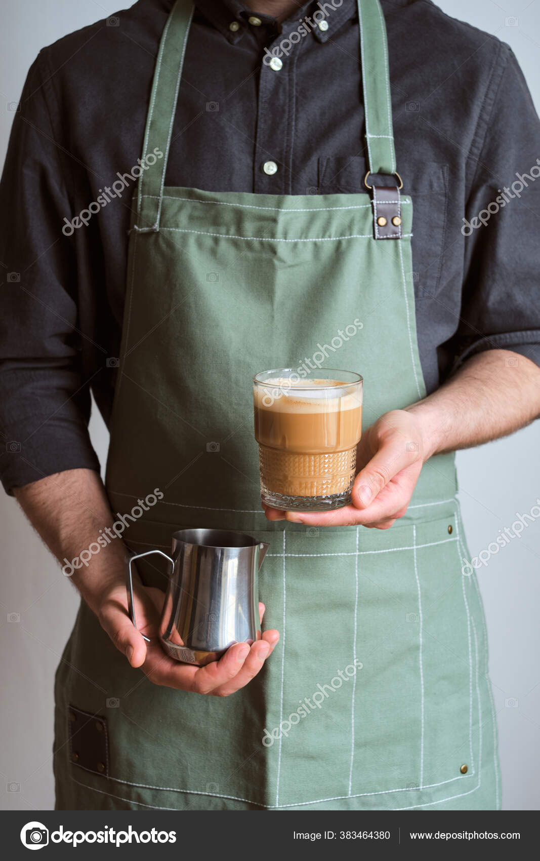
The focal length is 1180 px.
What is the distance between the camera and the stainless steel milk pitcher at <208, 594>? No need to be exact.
About 87 cm
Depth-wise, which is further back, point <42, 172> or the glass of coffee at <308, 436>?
Point <42, 172>
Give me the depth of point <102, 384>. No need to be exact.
About 107 cm
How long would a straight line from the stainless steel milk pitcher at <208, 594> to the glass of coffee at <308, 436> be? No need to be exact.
About 14 cm
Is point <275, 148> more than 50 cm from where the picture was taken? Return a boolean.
True
